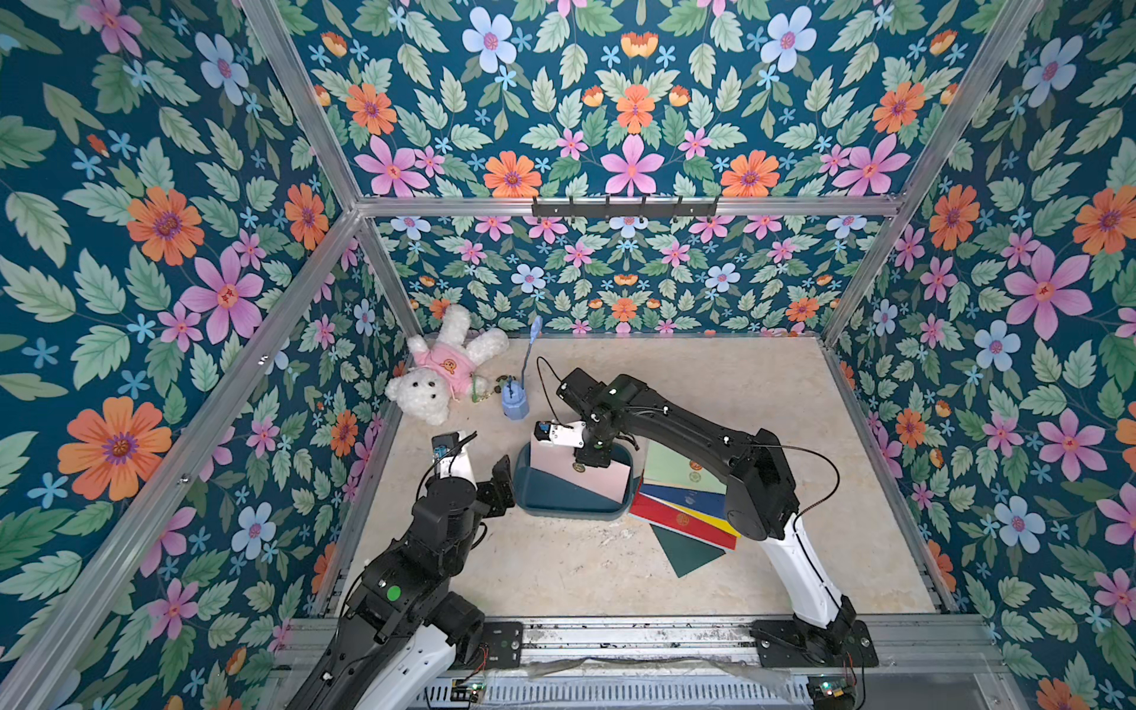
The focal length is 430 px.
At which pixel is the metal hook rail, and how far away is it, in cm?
(642, 209), 93.2 cm
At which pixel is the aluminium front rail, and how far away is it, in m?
(557, 657), 0.740 m
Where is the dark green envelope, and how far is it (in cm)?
(684, 554), 85.6 cm
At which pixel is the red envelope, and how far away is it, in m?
(646, 508), 0.916 m
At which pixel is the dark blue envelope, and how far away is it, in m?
(717, 503), 0.912 m
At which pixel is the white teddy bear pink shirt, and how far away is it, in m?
(443, 372), 1.042 m
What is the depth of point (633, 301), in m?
1.176
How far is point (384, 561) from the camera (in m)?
0.502
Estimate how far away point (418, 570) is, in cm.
51.5
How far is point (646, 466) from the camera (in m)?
0.956
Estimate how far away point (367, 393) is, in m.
1.042
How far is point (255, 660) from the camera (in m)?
0.708
